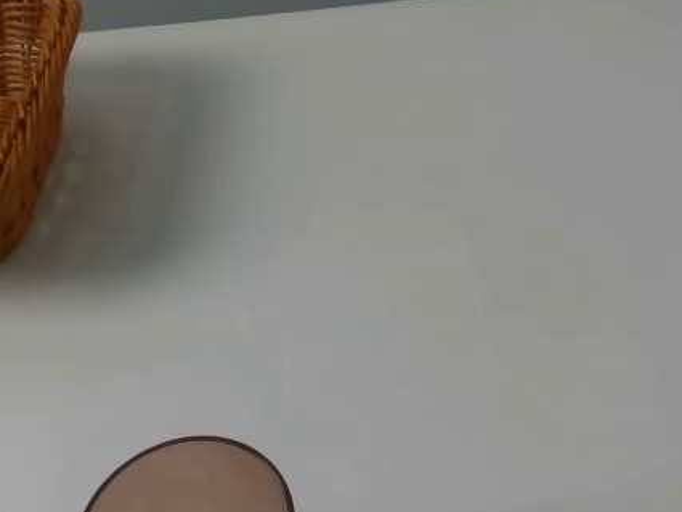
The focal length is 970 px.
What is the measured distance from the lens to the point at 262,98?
592mm

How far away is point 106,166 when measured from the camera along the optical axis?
55.9 cm

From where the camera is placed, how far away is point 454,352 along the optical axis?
1.464ft

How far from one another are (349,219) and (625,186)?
0.146 metres

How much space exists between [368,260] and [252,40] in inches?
8.53

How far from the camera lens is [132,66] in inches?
24.78

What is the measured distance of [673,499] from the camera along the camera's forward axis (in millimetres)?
386

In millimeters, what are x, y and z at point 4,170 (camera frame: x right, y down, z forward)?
(-162, -41, 480)

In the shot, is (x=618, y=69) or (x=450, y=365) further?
(x=618, y=69)

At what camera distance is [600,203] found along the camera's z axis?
19.91 inches

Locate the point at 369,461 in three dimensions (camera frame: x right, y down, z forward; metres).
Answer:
(0.012, 0.087, 0.411)

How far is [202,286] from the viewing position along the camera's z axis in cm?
48.7

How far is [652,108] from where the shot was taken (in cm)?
55.5

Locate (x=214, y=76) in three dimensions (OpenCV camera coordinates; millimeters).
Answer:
(-78, -111, 613)

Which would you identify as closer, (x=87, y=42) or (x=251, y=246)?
(x=251, y=246)

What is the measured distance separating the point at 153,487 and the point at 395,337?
196 mm

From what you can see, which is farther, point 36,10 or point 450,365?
point 36,10

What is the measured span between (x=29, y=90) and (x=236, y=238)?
130mm

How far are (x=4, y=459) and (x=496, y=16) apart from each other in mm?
401

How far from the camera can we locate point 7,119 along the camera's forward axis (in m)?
0.581

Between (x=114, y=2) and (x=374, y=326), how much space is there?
16.09 inches
